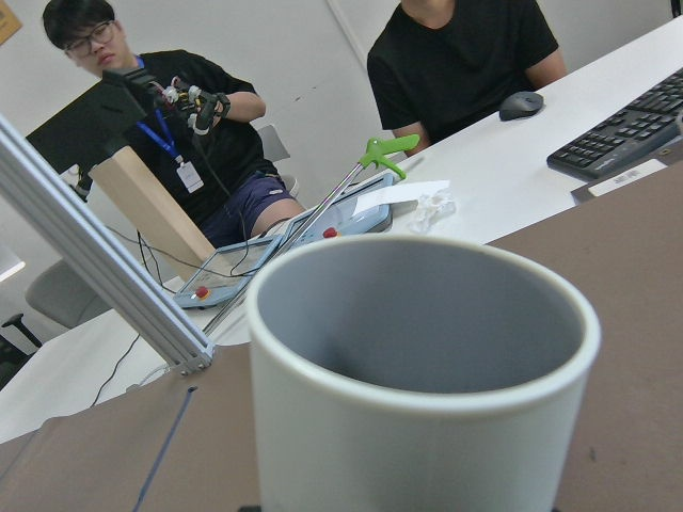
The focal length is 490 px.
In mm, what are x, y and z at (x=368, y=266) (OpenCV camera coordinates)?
(8, 4, 147)

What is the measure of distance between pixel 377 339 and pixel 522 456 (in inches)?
2.55

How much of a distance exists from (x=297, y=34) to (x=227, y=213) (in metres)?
1.099

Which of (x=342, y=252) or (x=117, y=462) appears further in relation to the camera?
(x=117, y=462)

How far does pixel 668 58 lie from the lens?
91.3 cm

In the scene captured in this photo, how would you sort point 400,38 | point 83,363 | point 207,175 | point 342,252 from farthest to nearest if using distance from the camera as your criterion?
point 207,175
point 83,363
point 400,38
point 342,252

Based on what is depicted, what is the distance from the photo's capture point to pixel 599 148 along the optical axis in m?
0.759

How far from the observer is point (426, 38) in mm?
1241

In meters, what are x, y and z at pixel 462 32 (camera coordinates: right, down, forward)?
(0.293, -0.544, 1.209)

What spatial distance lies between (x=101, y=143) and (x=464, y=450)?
4.312 feet

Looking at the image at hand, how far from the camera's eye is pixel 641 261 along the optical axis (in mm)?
424

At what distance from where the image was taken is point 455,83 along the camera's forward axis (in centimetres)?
125.9

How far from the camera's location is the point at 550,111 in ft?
3.288

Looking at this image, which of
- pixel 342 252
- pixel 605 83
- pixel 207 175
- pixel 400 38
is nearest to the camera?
pixel 342 252

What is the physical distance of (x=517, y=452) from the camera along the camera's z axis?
3.75 inches

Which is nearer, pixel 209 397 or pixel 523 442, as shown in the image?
pixel 523 442

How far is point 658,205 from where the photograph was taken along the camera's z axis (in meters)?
0.468

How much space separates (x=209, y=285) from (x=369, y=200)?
447 mm

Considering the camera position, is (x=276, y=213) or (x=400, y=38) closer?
(x=400, y=38)

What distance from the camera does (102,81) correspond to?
114.1 centimetres

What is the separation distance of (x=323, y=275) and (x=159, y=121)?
1.544 metres

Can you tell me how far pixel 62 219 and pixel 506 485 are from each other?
1.986ft

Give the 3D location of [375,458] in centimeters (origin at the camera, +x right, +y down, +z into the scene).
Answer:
(0.6, 3.8, 9.3)
